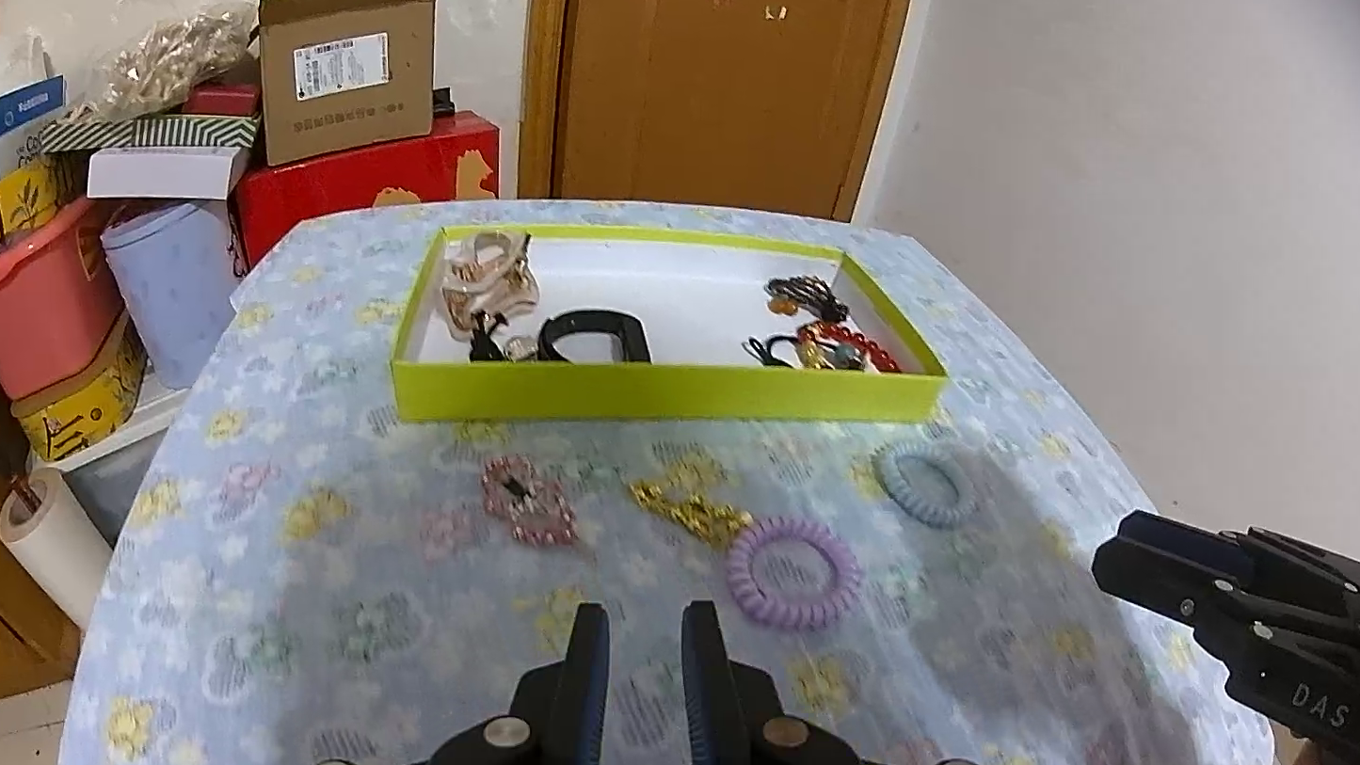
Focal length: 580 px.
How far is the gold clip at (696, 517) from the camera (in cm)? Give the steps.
Real size ≈ 4.8 cm
Edge pixels: (629, 490), (739, 534)
Apparent size = √((739 - 629)² + (534 - 490)²) = 118 px
Distance = focal length · real size / apparent size = 580 · 4.8 / 118 = 23.6 cm
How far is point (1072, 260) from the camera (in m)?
0.937
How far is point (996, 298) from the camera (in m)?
1.160
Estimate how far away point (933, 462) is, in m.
0.274
